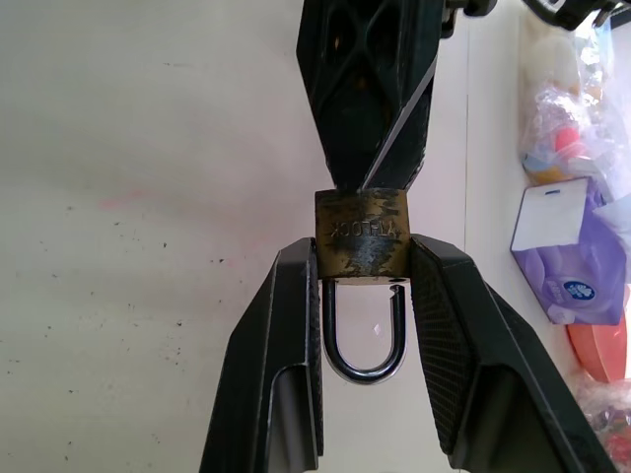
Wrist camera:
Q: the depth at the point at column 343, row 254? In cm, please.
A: Approximately 9.4 centimetres.
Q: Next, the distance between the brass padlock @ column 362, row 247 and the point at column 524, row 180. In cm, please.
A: approx 34.4 centimetres
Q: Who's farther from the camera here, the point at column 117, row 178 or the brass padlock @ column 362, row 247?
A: I'd go with the point at column 117, row 178.
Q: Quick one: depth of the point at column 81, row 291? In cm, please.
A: About 12.3 centimetres from the camera.
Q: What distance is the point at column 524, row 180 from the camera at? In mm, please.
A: Roughly 372 millimetres from the viewpoint.
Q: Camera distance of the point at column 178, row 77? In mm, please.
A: Approximately 155 millimetres.
